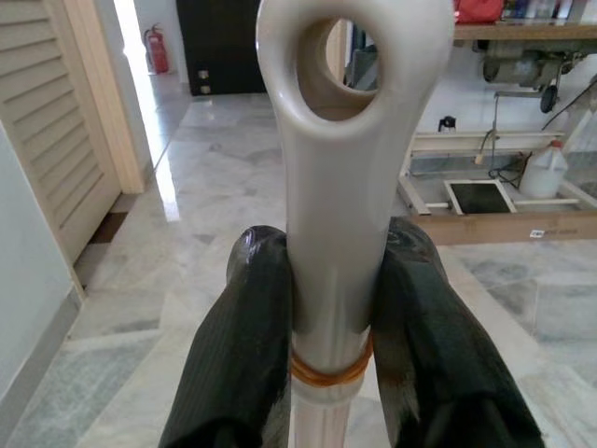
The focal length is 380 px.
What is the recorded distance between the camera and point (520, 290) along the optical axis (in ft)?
3.844

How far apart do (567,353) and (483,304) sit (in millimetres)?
226

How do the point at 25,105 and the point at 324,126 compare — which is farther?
the point at 25,105

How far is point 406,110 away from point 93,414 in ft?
3.336

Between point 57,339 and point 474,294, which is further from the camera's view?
point 474,294

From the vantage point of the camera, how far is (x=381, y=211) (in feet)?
0.232

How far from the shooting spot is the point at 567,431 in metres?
0.808

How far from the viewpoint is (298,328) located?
0.089m

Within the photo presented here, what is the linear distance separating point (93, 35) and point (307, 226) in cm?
159.3

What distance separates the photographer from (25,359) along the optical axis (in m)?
0.835

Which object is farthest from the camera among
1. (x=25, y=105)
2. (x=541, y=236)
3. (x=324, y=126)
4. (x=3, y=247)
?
(x=541, y=236)

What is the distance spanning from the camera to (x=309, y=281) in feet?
0.261

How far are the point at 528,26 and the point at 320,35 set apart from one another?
1.420m

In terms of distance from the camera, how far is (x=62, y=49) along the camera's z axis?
4.053 ft

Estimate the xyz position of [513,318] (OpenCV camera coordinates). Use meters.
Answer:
(0.594, 0.274, 1.073)

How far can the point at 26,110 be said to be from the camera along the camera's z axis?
3.403ft

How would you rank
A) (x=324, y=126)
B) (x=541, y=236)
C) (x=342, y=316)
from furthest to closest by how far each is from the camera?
(x=541, y=236)
(x=342, y=316)
(x=324, y=126)

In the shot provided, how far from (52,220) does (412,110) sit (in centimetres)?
110.2

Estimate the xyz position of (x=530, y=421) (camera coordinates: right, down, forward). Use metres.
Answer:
(0.037, 0.033, 0.062)

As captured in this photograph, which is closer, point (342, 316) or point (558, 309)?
point (342, 316)

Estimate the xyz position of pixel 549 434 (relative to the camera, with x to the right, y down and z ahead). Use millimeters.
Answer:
(520, 448, 804)

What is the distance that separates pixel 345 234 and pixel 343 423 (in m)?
0.078

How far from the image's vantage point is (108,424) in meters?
0.822
